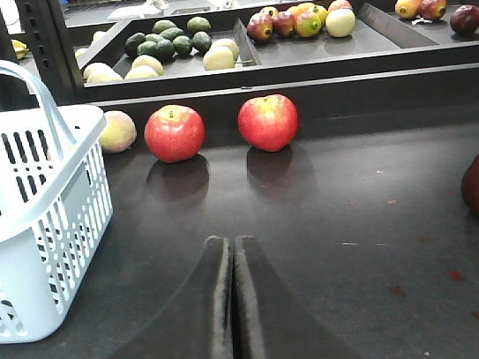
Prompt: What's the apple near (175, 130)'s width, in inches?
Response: 3.8 in

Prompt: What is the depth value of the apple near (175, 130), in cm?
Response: I'd say 68.4 cm.

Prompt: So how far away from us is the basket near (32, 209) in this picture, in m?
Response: I'd say 0.357 m.

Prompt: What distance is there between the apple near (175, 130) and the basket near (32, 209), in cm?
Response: It comes to 34.7 cm.

